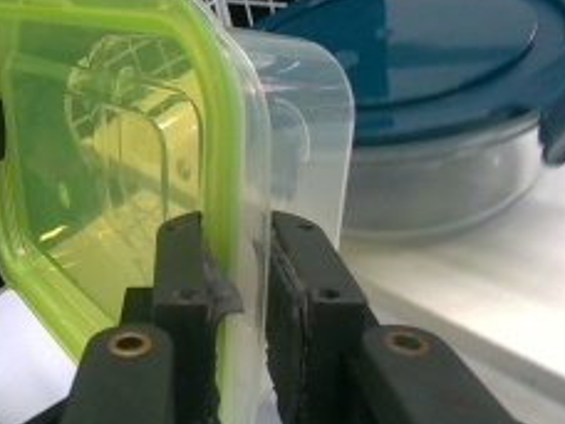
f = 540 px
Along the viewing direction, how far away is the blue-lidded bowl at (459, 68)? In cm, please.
21.0 centimetres
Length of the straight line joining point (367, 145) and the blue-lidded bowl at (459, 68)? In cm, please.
4.9 centimetres
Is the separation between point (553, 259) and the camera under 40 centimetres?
yes
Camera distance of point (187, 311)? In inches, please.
2.9 inches
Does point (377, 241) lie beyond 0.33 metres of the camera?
no
